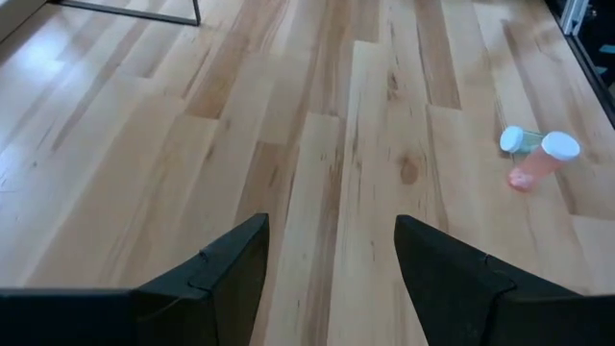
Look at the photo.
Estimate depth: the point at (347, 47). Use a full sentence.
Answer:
The camera is separated from the point at (347, 47) by 40.4 centimetres.
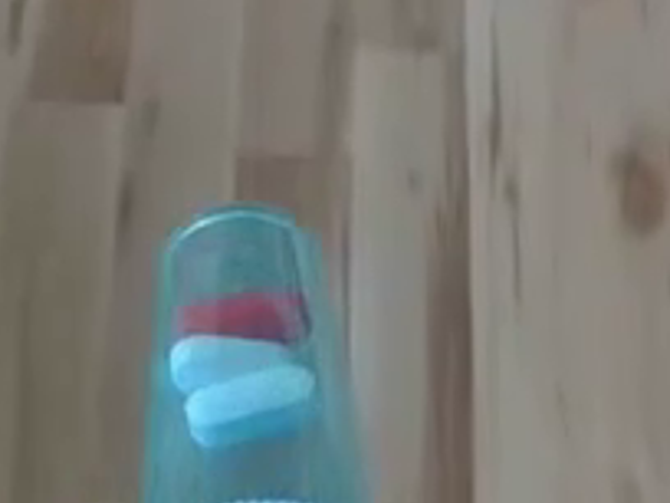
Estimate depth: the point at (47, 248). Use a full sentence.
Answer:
The camera is separated from the point at (47, 248) by 38.5 centimetres.
